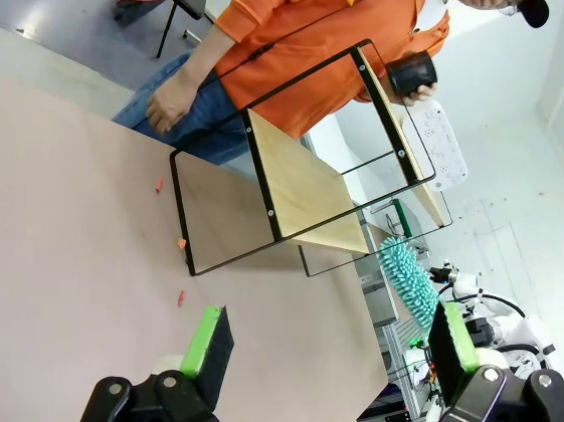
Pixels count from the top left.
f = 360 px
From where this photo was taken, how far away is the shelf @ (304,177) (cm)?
60.4 cm.
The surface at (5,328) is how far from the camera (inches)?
10.0 in.
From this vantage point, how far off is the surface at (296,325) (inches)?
28.4 in.
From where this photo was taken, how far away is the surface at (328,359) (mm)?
780 mm.
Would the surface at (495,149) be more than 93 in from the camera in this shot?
Yep.
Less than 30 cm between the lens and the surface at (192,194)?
Nope.
